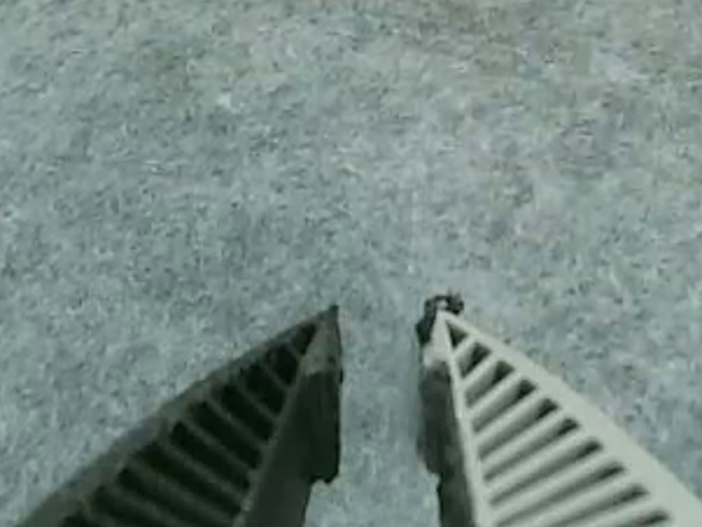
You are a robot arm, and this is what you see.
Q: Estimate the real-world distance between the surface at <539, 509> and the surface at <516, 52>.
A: Approx. 142 mm.
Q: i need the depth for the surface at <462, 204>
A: Approx. 210 mm.
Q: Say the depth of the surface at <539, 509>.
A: Approx. 99 mm.
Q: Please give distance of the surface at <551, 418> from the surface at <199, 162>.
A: Approx. 137 mm.
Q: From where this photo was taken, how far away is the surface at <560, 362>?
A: Approx. 191 mm.
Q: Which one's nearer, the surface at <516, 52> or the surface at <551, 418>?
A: The surface at <551, 418>.
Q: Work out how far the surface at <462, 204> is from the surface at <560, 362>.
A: Approx. 38 mm.
